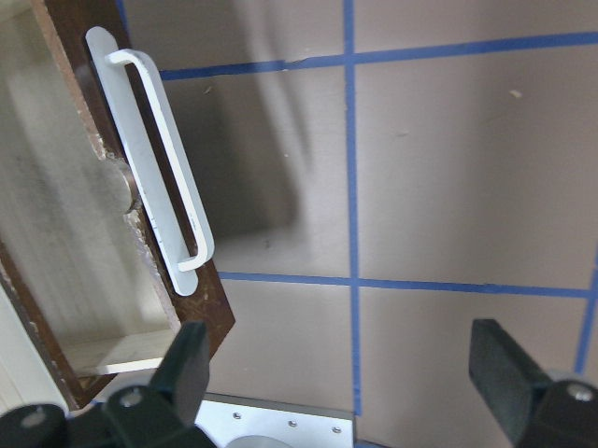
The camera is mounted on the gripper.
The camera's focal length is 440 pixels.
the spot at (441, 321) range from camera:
49 cm.
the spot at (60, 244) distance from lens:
39 cm.
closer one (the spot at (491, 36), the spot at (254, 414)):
The spot at (491, 36).
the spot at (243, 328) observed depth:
56 cm.
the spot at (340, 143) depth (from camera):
44 cm.
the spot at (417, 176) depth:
43 cm.
